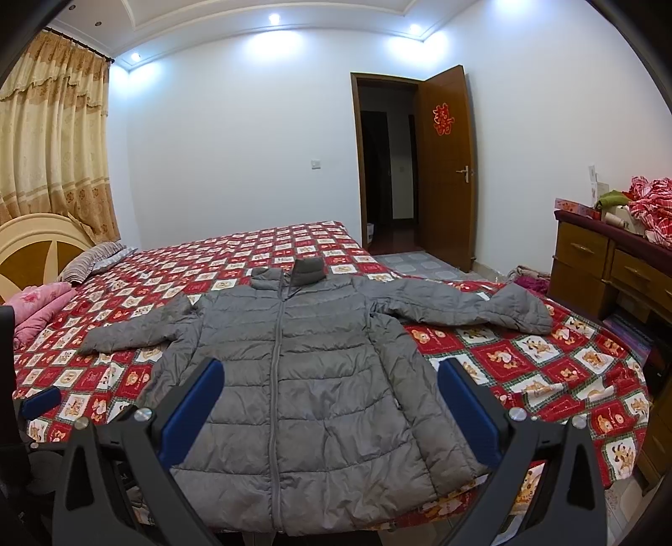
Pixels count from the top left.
**depth check: the spot at pixel (196, 95) vs the spot at pixel (541, 360), which is farther**
spot at pixel (196, 95)

**Where in the image do you see an open brown door, and how far from the camera (in centimetres)?**
(444, 167), 208.1 cm

**Tell me the distance from the camera to the spot at pixel (431, 372). [centimetres] Number only.**
32.6

